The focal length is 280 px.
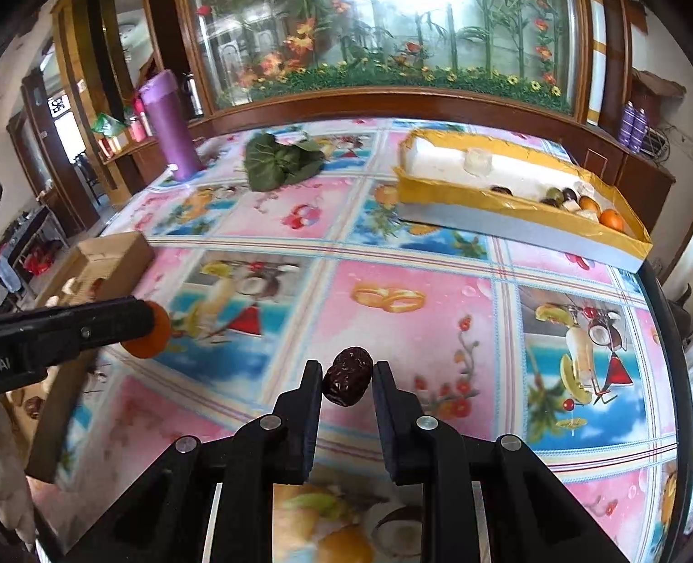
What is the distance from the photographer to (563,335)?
15.7cm

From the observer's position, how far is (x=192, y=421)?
146mm

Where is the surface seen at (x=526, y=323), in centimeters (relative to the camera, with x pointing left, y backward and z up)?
(-12.9, -16.9, -2.8)

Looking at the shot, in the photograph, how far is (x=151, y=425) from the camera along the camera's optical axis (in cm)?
14.2

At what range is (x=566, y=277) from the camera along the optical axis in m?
0.19

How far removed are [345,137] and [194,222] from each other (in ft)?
0.90

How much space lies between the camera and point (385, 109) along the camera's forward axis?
1.01 meters

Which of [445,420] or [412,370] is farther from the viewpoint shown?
[412,370]

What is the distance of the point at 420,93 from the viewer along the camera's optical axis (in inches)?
36.12

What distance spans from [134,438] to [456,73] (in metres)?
1.37

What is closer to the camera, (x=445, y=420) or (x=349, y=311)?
(x=445, y=420)

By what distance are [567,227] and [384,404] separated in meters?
0.23

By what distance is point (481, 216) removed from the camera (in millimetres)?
219

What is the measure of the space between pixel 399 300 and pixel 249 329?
0.363ft

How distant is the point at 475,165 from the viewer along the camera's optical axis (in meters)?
0.31

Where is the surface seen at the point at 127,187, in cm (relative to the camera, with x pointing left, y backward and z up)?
(165.2, -155.3, 74.0)

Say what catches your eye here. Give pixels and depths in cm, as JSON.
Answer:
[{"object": "fruit-print tablecloth", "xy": [394, 301], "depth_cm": 19.6}, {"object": "wrinkly dark-red date", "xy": [348, 376], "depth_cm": 11.7}]

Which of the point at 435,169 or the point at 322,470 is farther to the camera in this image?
the point at 435,169
